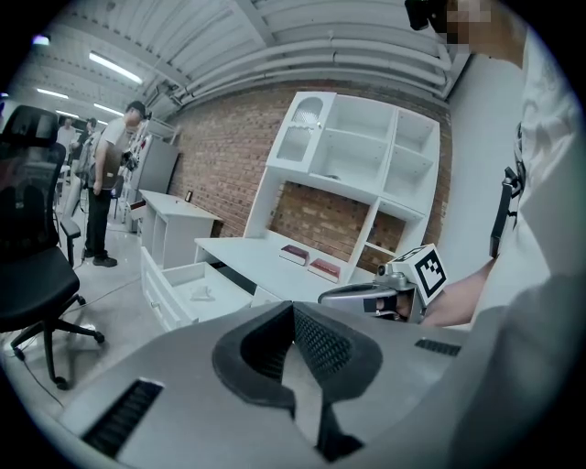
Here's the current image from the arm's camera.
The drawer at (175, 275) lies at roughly 49.4 centimeters from the camera.
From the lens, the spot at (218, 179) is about 143.2 centimeters away.
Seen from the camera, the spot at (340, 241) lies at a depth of 100.0 centimeters.
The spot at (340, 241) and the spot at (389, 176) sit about 59.0 centimeters from each other.
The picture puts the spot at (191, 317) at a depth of 23.7 centimeters.
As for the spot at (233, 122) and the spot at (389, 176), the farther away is the spot at (233, 122).
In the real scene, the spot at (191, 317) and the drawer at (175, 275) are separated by 39.3 centimeters, point to point.
